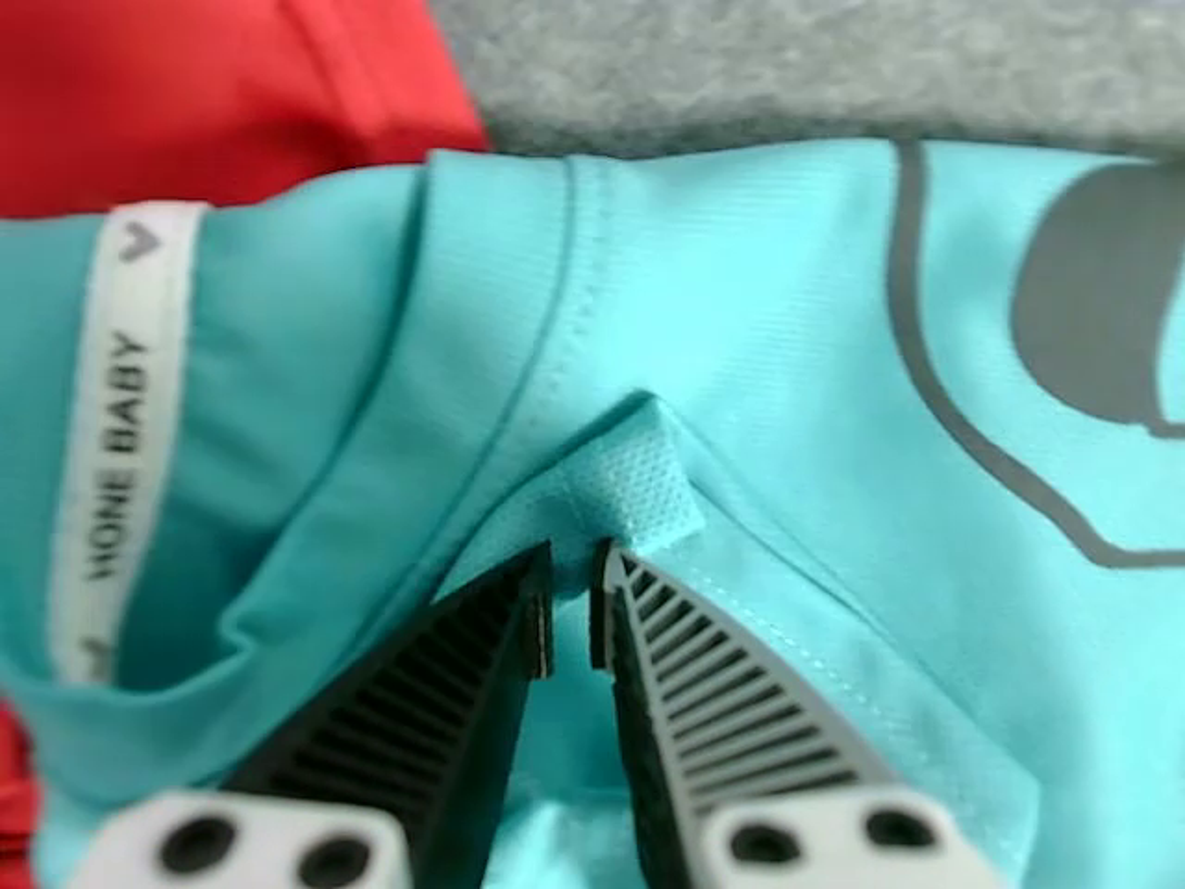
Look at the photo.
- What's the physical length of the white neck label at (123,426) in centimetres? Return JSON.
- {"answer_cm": 7.1}
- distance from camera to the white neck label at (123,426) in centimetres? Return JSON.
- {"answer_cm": 12.2}
